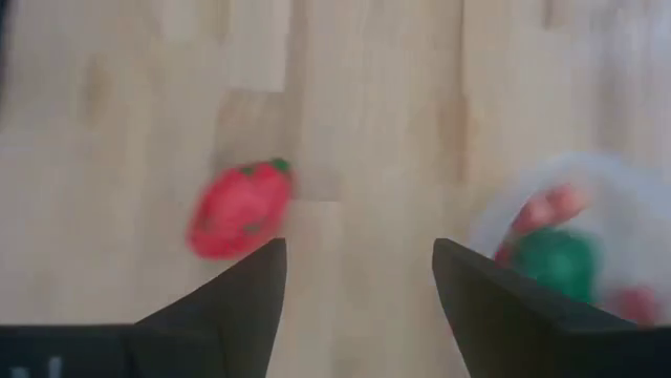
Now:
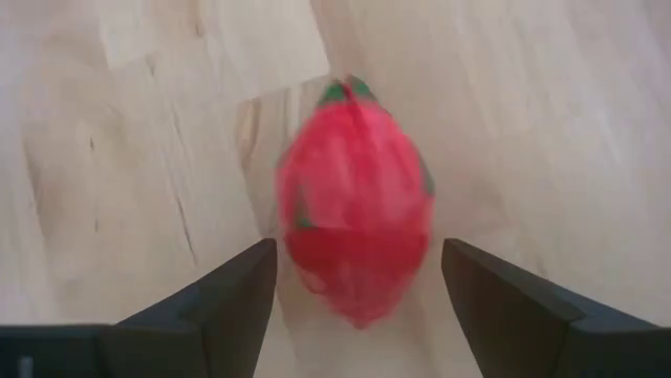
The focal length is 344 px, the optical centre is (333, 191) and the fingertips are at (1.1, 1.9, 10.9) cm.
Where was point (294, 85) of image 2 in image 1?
[263, 92]
